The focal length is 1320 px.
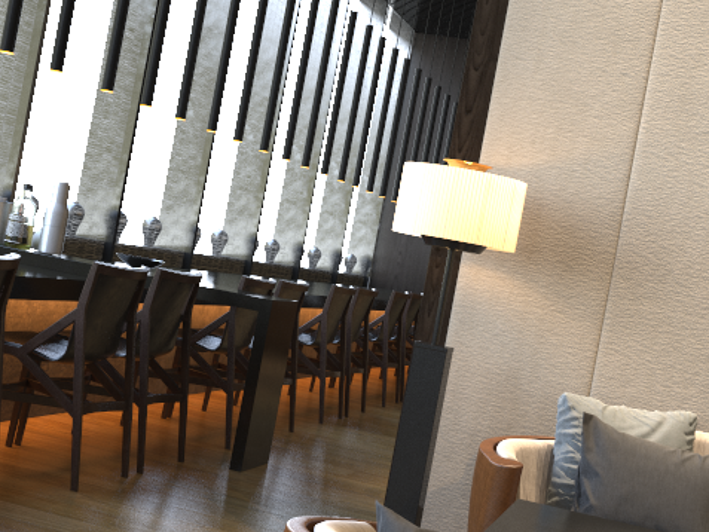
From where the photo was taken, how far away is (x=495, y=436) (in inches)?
165

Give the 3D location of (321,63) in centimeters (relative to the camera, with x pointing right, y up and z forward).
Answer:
(-24, 147, 949)

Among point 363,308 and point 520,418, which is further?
point 363,308

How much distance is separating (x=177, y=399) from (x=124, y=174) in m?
3.97

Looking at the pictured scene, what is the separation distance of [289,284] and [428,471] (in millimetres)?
2982

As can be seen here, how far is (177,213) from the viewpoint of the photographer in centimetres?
1053

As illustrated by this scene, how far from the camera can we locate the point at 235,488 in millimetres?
5341

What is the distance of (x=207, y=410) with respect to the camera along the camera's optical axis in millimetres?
7444

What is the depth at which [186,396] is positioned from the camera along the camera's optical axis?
5.70m

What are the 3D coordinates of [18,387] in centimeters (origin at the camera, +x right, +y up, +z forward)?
(-131, -47, 513)

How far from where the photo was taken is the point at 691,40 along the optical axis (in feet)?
13.4

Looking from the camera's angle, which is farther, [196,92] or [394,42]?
[394,42]

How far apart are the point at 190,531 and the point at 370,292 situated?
4.13 meters

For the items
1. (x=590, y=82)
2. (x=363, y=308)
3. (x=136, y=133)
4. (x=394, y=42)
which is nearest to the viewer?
(x=590, y=82)

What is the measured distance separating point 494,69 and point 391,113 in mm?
12254

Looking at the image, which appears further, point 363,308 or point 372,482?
point 363,308

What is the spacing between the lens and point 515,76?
4.23 meters

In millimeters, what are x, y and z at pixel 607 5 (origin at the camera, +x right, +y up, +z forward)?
(800, 827, 4168)

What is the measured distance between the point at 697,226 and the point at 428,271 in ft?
2.79

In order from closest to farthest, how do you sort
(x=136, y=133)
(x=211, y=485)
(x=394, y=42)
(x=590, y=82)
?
(x=590, y=82) < (x=211, y=485) < (x=136, y=133) < (x=394, y=42)

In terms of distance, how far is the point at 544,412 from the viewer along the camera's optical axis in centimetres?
417

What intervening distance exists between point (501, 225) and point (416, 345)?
0.44m

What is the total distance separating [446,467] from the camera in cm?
424
